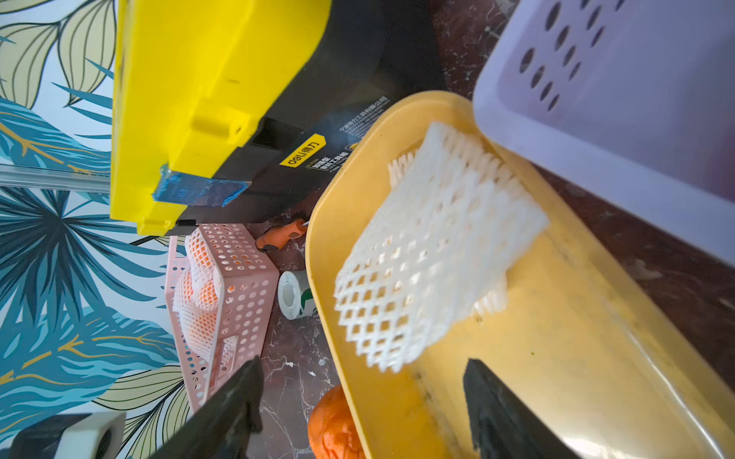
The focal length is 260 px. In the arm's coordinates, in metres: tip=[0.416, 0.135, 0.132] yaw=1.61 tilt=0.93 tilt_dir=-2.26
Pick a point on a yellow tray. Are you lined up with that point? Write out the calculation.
Yellow tray: at (583, 346)
Going straight down, the gripper lands at: (481, 319)
Error right in the picture: about 0.052 m
Error up in the picture: about -0.004 m
Picture right, in the arm's axes = (cos(yaw), sin(yaw)) = (cos(1.61), sin(1.61)) = (-0.039, 0.999)
Picture up, in the arm's axes = (-sin(yaw), cos(yaw)) = (-0.999, -0.039)
Move = error right * picture right + error up * picture up = 0.052 * (-0.039, 0.999) + (-0.004) * (-0.999, -0.039) = (0.002, 0.052) m
Target = tip + move = (0.416, 0.135) + (0.002, 0.052) = (0.418, 0.187) m
Length of the move = sqrt(0.002^2 + 0.052^2) = 0.052 m
Lined up (within 0.02 m)? 0.052 >= 0.02, so no
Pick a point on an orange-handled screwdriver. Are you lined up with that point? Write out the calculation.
Orange-handled screwdriver: at (279, 235)
Going straight down, the gripper lands at: (481, 319)
Error right in the picture: about -0.244 m
Error up in the picture: about 0.064 m
Picture right, in the arm's axes = (cos(yaw), sin(yaw)) = (cos(1.61), sin(1.61)) = (-0.039, 0.999)
Picture up, in the arm's axes = (-sin(yaw), cos(yaw)) = (-0.999, -0.039)
Move = error right * picture right + error up * picture up = -0.244 * (-0.039, 0.999) + 0.064 * (-0.999, -0.039) = (-0.054, -0.246) m
Target = tip + move = (0.416, 0.135) + (-0.054, -0.246) = (0.362, -0.111) m
Length of the move = sqrt((-0.054)^2 + (-0.246)^2) = 0.252 m
Lined up (within 0.02 m)? 0.252 >= 0.02, so no
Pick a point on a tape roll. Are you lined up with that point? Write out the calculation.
Tape roll: at (297, 303)
Going straight down, the gripper lands at: (481, 319)
Error right in the picture: about -0.198 m
Error up in the picture: about -0.012 m, ignoring height (the point only appears above the landing spot because of the viewpoint)
Picture right, in the arm's axes = (cos(yaw), sin(yaw)) = (cos(1.61), sin(1.61)) = (-0.039, 0.999)
Picture up, in the arm's axes = (-sin(yaw), cos(yaw)) = (-0.999, -0.039)
Move = error right * picture right + error up * picture up = -0.198 * (-0.039, 0.999) + (-0.012) * (-0.999, -0.039) = (0.020, -0.197) m
Target = tip + move = (0.416, 0.135) + (0.020, -0.197) = (0.436, -0.062) m
Length of the move = sqrt(0.020^2 + (-0.197)^2) = 0.198 m
Lined up (within 0.02 m)? 0.198 >= 0.02, so no
